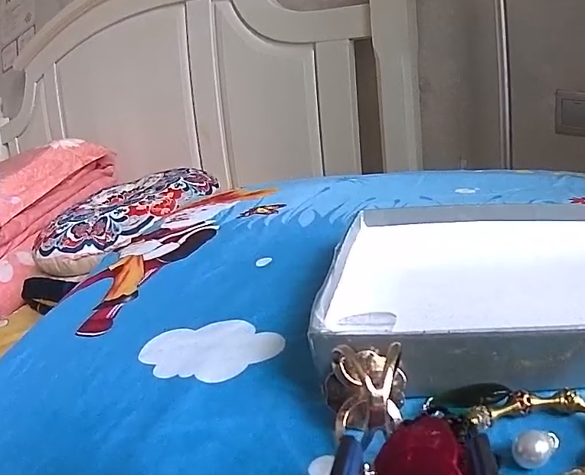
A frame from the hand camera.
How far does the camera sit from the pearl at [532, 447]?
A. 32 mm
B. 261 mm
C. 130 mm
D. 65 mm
C.
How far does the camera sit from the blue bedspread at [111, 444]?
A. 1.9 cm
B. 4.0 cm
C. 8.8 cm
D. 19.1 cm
D.
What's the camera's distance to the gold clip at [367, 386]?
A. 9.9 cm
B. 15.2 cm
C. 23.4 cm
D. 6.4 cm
B.
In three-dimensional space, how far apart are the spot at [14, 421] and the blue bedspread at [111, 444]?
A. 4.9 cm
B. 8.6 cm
B.
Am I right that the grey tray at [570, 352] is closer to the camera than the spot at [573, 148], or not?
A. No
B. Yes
B.
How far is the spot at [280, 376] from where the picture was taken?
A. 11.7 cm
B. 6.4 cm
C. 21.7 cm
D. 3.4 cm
C.
